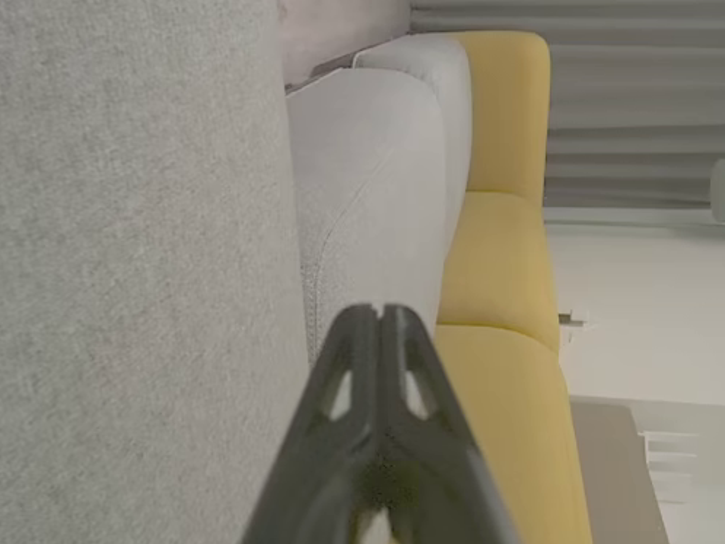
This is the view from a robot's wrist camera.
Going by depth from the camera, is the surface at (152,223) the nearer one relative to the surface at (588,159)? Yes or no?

Yes.

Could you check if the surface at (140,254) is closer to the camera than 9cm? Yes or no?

No.

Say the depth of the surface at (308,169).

76.3cm.

